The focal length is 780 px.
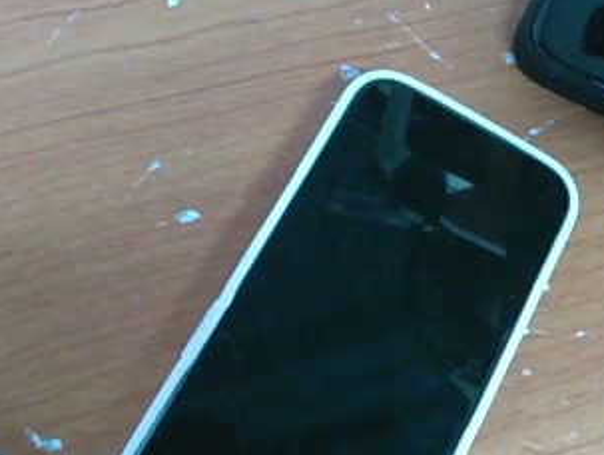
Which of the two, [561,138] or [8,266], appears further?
[561,138]

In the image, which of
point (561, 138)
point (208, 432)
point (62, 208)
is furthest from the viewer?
point (561, 138)

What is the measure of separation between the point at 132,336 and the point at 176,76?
80 millimetres

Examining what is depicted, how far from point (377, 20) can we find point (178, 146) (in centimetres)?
7.6

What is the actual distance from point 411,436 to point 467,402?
18 mm

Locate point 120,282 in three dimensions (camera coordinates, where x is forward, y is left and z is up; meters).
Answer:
(0.215, 0.051, -0.015)

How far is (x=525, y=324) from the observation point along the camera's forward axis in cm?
21.5

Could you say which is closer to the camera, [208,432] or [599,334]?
[208,432]

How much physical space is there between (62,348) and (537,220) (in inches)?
5.37

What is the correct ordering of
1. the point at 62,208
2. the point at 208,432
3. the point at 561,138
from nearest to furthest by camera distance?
the point at 208,432 → the point at 62,208 → the point at 561,138

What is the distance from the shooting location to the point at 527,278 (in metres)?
0.22

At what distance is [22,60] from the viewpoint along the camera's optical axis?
23.1 centimetres

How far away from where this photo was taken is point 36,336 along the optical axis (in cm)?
20.8

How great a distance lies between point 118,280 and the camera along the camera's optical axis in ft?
0.70

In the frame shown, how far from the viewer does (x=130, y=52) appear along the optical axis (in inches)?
9.30

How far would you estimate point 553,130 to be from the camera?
0.807 ft

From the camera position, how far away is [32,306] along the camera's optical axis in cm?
21.0

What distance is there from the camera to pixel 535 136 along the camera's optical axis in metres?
0.24

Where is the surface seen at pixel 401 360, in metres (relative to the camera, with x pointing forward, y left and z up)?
(0.207, -0.026, -0.035)

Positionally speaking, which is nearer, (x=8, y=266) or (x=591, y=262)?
(x=8, y=266)

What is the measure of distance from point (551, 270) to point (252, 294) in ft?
0.27

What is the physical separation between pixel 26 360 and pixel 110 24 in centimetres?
10.5

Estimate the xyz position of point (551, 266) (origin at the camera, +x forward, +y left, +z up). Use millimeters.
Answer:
(221, -69, -11)
